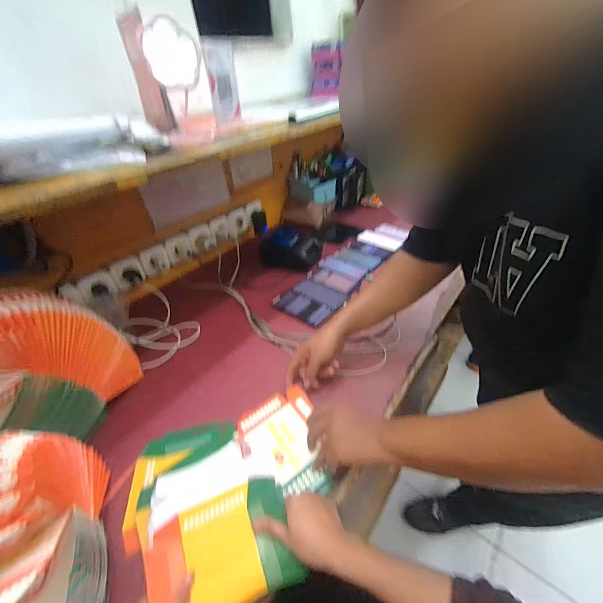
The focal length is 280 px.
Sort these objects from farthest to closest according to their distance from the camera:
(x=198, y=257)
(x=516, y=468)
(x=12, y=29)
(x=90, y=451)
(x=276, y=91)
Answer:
(x=276, y=91) → (x=198, y=257) → (x=12, y=29) → (x=90, y=451) → (x=516, y=468)

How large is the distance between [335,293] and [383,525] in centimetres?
92.0

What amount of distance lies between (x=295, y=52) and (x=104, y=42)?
73.9 cm

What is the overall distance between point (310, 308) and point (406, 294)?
0.276 meters

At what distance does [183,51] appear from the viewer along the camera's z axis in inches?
20.31

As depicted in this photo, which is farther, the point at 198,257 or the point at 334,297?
the point at 198,257

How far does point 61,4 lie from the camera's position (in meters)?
0.606

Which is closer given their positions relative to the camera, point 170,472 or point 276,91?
point 170,472

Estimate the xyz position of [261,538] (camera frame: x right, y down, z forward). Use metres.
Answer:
(-0.054, 0.315, 0.379)

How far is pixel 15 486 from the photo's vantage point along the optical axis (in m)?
0.288

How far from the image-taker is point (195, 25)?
81.7 cm

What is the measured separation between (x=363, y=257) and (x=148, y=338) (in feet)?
2.303

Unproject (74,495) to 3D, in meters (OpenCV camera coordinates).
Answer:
(-0.296, 0.253, 0.371)

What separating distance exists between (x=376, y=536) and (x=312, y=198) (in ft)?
4.386

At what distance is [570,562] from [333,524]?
4.155 ft

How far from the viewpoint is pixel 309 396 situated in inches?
22.10

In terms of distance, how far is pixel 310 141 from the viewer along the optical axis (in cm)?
121.5

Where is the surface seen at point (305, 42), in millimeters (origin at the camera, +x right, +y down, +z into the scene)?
(15, -1010, 1112)

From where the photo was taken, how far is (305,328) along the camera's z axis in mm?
734

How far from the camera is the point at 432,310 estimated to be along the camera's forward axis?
2.424 feet

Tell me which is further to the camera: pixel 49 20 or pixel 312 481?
pixel 49 20

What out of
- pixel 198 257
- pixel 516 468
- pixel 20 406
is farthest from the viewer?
pixel 198 257

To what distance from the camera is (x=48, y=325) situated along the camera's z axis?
17.71 inches
